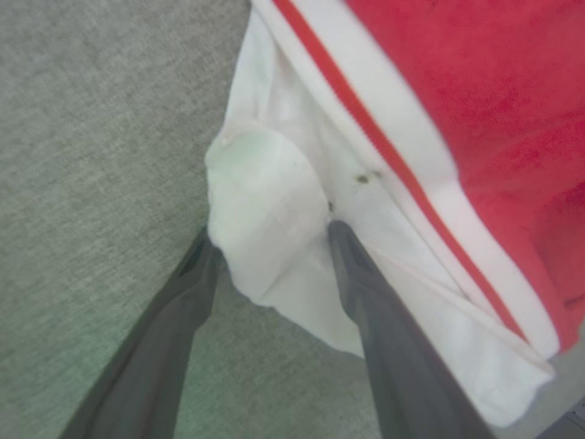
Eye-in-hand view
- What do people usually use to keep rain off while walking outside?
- An umbrella
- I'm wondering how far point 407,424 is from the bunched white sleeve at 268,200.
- Somewhere around 2.4 inches.
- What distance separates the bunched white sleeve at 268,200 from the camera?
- That's 3.4 inches.
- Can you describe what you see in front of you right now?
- I see a red and white piece of fabric, probably a garment, with a white band that has a red stripe along it. It lies on a grey, textured surface. My two dark gripper fingers are at a bunched-up part of the white fabric.
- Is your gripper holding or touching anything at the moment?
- Yes, it appears to be pinching a bunched fold of white fabric.
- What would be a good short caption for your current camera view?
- Gripper at bunched cloth on grey
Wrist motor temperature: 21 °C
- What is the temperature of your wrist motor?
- 21 °C
